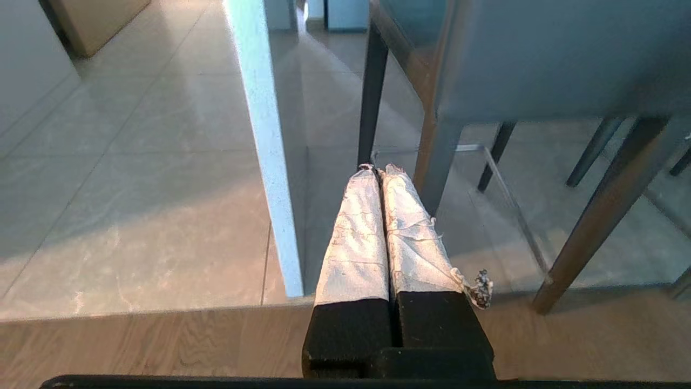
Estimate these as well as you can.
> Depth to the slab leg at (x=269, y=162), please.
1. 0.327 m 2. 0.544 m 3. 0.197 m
2
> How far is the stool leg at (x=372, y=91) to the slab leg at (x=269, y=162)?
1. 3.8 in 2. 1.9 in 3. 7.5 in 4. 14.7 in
4
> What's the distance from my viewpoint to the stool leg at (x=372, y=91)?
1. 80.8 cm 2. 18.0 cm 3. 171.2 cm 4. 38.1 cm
1
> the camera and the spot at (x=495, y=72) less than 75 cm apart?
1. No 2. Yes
2
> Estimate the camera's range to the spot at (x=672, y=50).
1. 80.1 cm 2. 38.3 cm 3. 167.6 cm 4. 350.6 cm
2
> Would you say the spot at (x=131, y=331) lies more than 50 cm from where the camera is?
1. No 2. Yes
2
